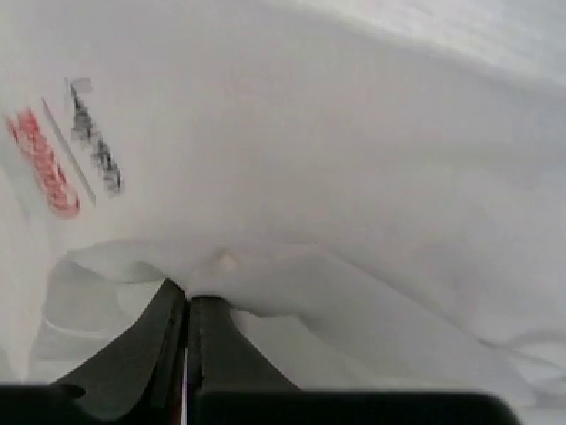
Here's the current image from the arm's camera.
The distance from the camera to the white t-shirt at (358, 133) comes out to 28 cm.
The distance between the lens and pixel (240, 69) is 28 cm.
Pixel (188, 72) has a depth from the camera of 28 cm.
